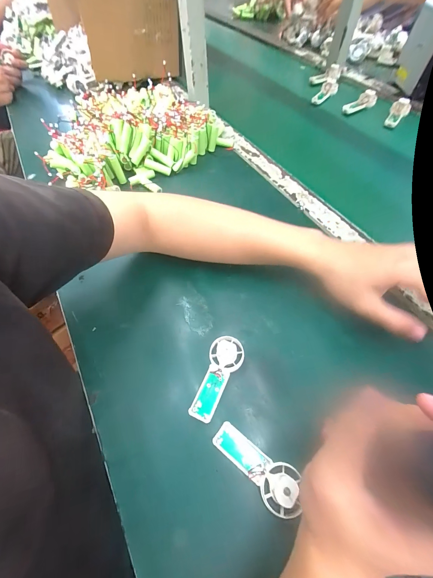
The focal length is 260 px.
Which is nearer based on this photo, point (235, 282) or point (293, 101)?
point (235, 282)

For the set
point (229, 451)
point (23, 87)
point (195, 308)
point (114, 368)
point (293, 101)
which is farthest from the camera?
point (293, 101)

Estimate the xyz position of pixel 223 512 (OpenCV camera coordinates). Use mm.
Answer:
(6, 208, 238)

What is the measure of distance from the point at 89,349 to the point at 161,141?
0.39 meters

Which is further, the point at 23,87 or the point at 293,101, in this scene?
the point at 293,101

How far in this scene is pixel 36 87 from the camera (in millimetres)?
767

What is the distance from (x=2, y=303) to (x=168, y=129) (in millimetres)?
429

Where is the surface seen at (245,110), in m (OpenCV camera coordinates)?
(0.119, -0.721, 1.035)

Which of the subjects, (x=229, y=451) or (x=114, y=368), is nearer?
(x=229, y=451)

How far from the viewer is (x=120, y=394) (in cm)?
29.4

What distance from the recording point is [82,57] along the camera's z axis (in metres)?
0.67

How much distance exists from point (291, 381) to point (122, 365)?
0.20 metres

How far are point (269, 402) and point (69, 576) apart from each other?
258 millimetres

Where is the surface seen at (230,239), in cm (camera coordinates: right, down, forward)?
(1.7, -6.1, 31.6)

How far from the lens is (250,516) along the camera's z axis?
23.5cm

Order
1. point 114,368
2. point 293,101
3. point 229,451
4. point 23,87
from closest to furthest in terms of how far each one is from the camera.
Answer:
point 229,451 < point 114,368 < point 23,87 < point 293,101

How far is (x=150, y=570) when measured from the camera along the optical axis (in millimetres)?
220

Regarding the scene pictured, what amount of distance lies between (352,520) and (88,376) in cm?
27.8

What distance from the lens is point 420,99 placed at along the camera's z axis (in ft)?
2.08

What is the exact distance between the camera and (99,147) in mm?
461

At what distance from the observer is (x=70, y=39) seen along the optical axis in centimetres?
70.2

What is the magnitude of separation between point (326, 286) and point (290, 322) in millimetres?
60

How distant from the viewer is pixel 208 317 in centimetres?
33.9
